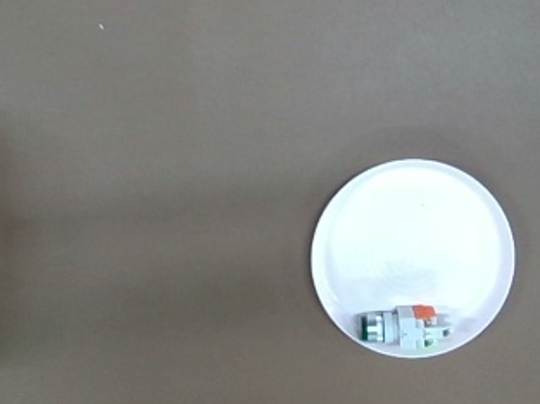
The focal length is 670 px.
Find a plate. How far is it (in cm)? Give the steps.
Location: (411, 233)
Opposite edges: (342, 328), (484, 186)
Size in the image = √((484 − 342)² + (328 − 186)²) = 201 px
True size ≈ 18.5 cm
Depth = focal length × true size / size in the image = 670 × 18.5 / 201 = 61.7 cm
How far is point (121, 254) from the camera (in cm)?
64.2
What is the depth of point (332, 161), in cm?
62.1
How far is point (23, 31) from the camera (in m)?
0.622
